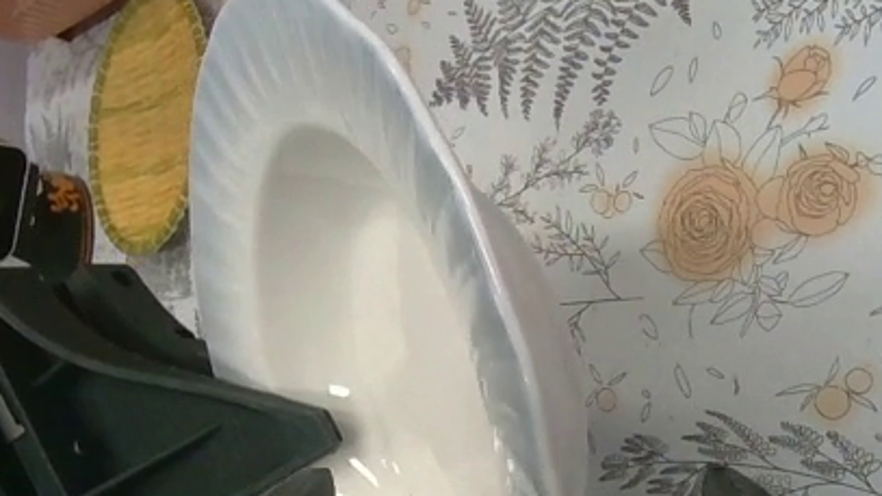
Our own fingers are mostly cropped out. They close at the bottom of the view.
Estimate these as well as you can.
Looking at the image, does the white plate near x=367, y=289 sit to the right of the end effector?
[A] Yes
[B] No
B
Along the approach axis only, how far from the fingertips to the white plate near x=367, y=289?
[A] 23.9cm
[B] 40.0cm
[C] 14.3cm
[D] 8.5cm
D
